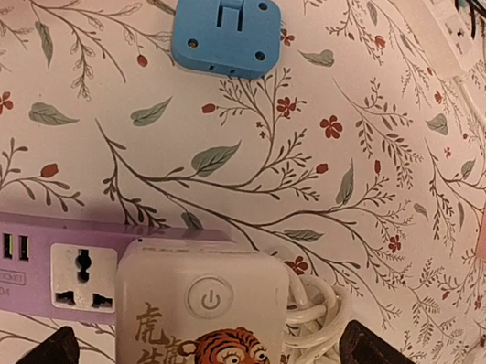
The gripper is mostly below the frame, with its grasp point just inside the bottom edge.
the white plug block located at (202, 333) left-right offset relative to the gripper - Left by 0.002 m.
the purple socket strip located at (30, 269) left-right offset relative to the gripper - Left by 0.088 m.
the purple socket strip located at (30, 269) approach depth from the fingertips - 0.044 m.
